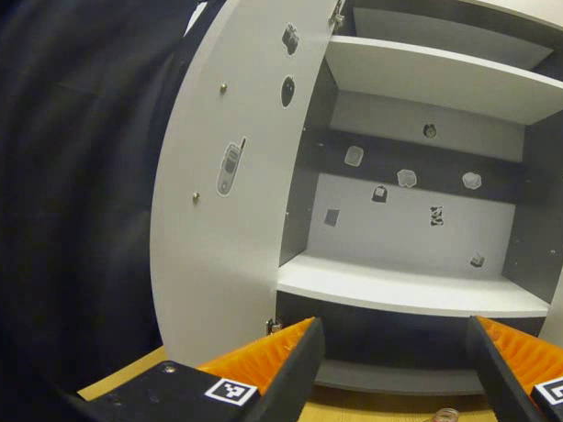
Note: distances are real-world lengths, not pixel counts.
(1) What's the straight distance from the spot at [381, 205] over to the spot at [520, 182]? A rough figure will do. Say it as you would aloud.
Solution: Thirty-five centimetres
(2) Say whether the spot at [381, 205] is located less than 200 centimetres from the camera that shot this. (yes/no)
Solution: Yes
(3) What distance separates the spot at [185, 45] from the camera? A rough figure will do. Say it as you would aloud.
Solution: Ninety-seven centimetres
